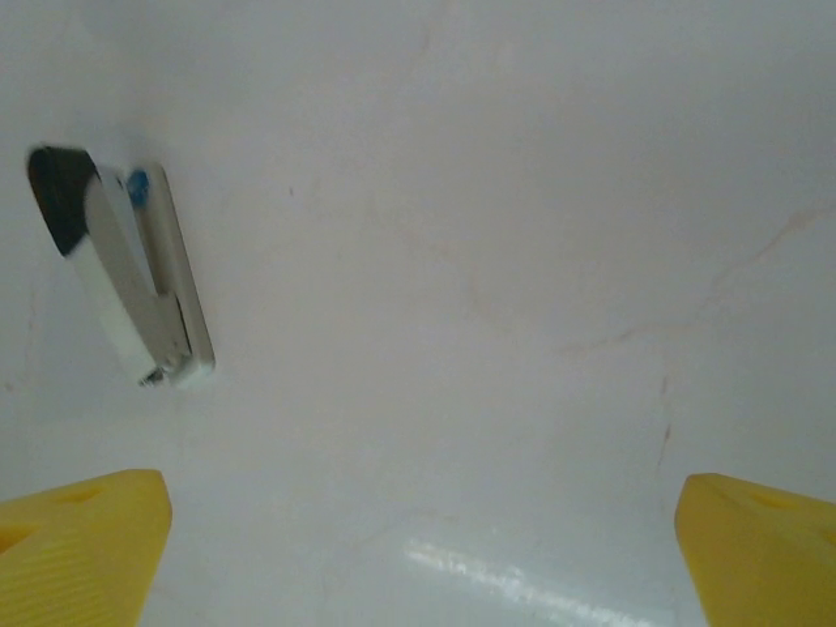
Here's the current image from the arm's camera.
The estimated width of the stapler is 5.7 cm.
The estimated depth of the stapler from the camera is 27.1 cm.
